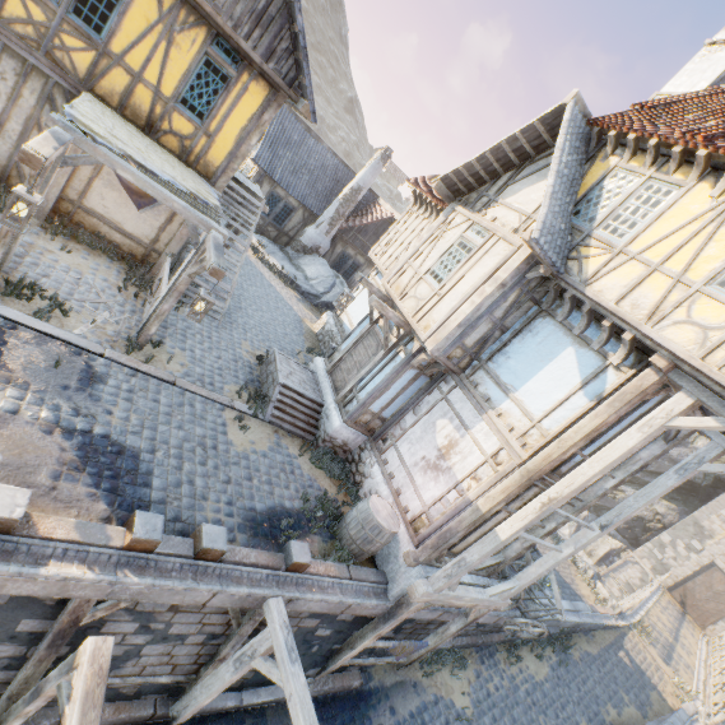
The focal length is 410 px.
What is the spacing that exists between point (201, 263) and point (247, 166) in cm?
1777

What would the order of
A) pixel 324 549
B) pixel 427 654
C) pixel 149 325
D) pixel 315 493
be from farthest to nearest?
pixel 427 654 → pixel 315 493 → pixel 149 325 → pixel 324 549

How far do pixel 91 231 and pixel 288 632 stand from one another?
10317 millimetres

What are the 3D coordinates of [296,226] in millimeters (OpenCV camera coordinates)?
(-3783, -7734, 23113)

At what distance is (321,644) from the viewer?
8442mm

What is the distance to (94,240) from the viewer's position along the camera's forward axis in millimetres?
10090

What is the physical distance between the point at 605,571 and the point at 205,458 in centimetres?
3848

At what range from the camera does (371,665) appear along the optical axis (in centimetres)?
1027

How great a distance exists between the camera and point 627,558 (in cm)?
3360

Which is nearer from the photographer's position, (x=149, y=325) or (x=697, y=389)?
(x=697, y=389)

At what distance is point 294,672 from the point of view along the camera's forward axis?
5775mm

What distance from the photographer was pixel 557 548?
895 cm

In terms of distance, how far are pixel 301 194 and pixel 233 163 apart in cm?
1228

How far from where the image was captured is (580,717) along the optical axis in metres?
12.9

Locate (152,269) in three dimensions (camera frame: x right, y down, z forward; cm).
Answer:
(-577, -255, 1109)

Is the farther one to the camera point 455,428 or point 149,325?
point 455,428

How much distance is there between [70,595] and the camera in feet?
16.1

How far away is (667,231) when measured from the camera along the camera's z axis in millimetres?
7369

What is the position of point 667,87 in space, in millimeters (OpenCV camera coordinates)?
(7941, -7186, 10830)

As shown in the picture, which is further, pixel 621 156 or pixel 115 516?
pixel 621 156

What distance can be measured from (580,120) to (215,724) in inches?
564

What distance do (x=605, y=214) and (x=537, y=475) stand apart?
539cm

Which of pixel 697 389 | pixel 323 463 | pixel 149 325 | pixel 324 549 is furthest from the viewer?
pixel 323 463
